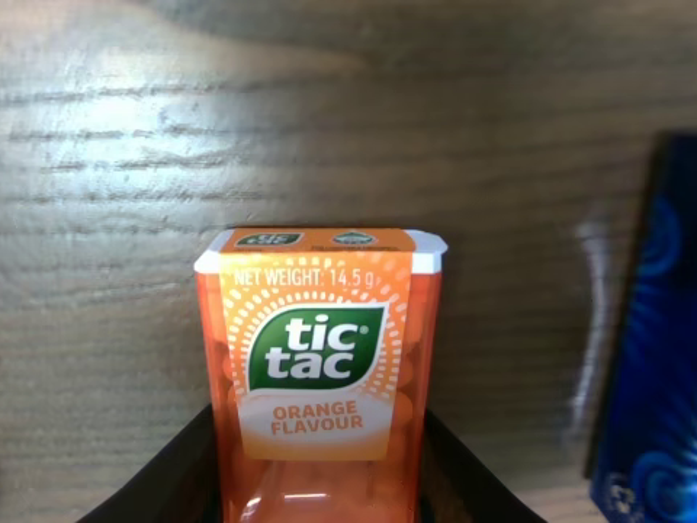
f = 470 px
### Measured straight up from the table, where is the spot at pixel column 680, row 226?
about 16mm

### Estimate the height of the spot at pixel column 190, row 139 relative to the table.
about 0mm

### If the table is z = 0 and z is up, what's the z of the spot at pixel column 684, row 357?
about 22mm

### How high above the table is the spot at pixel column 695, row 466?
about 28mm

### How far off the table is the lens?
about 86mm

